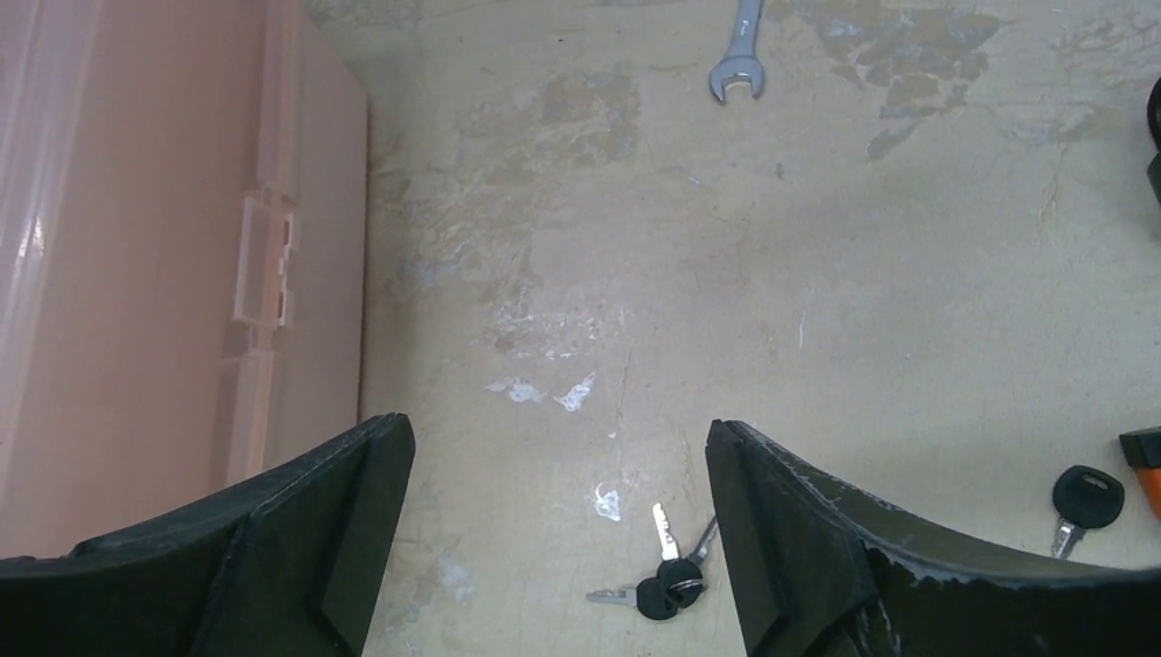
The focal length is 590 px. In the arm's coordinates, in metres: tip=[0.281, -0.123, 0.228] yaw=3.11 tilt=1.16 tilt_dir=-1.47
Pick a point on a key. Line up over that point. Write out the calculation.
Key: at (1086, 492)
Where the gripper would land: (675, 477)
Error right in the picture ~ 0.202 m
Error up in the picture ~ -0.010 m
Picture right, in the arm's axes = (cos(yaw), sin(yaw)) = (cos(3.11), sin(3.11)) = (-1.000, 0.032)
Picture up, in the arm's axes = (-sin(yaw), cos(yaw)) = (-0.032, -1.000)
Move = error right * picture right + error up * picture up = 0.202 * (-1.000, 0.032) + (-0.010) * (-0.032, -1.000) = (-0.202, 0.016) m
Target = tip + move = (0.281, -0.123) + (-0.202, 0.016) = (0.079, -0.107) m
Distance to move = sqrt((-0.202)**2 + 0.016**2) = 0.203 m
Already lined up (within 0.02 m)? 0.203 >= 0.02, so no
